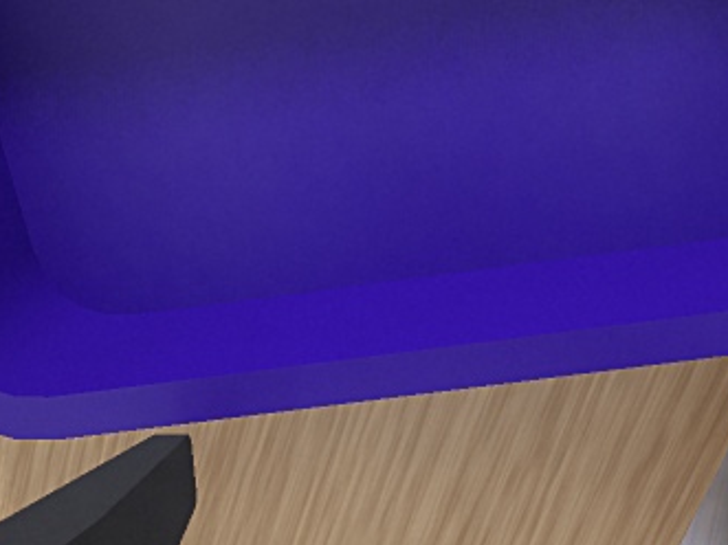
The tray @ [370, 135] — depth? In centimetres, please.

15.6cm

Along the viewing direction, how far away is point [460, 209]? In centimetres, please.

15.8cm

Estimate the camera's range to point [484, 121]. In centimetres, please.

15.3cm

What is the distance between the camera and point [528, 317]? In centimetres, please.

13.4cm

